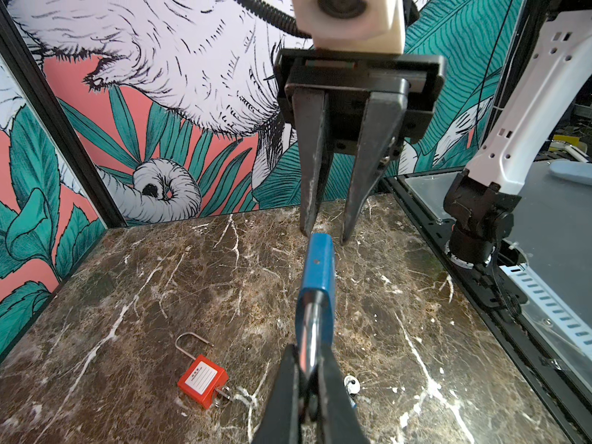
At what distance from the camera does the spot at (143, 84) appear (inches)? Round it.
Approximately 21in.
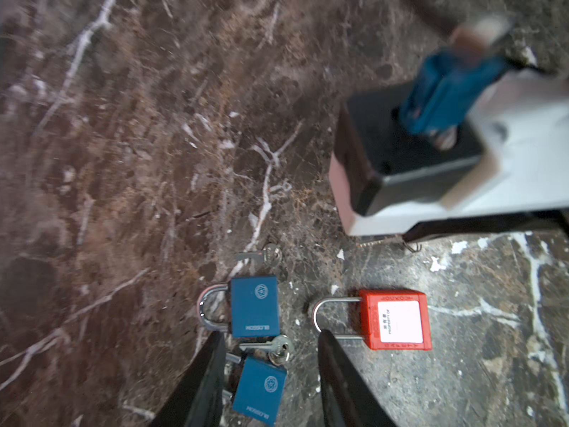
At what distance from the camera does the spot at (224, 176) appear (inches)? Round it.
Approximately 9in.
